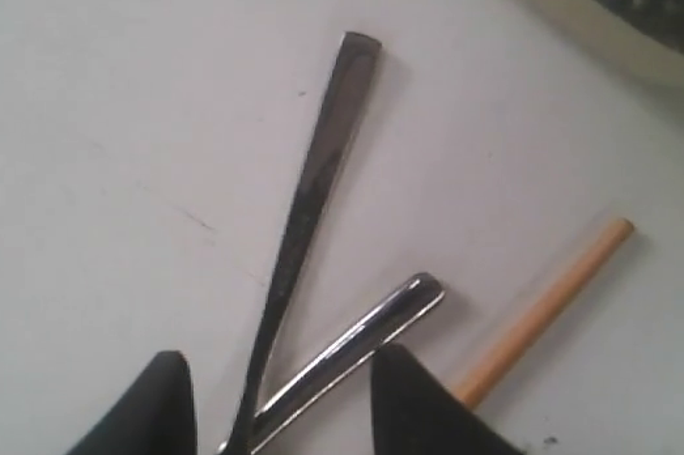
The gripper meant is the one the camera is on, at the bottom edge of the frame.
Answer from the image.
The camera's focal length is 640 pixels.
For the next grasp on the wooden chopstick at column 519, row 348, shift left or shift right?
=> Right
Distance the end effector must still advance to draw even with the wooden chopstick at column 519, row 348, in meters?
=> ~0.052m
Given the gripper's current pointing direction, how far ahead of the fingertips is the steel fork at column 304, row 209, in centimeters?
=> ~5.7cm
